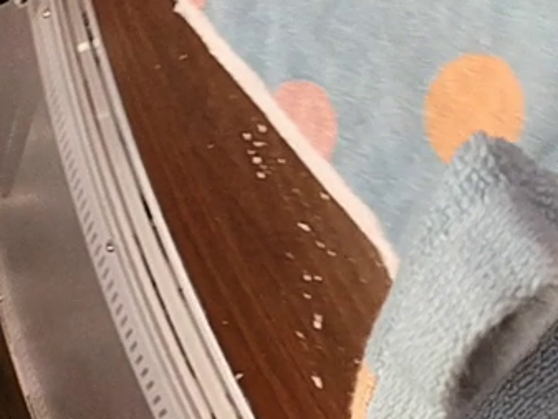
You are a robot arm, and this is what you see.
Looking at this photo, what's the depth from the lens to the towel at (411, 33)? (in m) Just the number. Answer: 0.211
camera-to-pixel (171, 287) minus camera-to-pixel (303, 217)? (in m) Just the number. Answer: 0.105
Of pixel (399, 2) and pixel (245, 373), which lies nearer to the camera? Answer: pixel (399, 2)
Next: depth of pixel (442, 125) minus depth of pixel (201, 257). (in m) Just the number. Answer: -0.141
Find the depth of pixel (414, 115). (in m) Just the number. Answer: 0.215
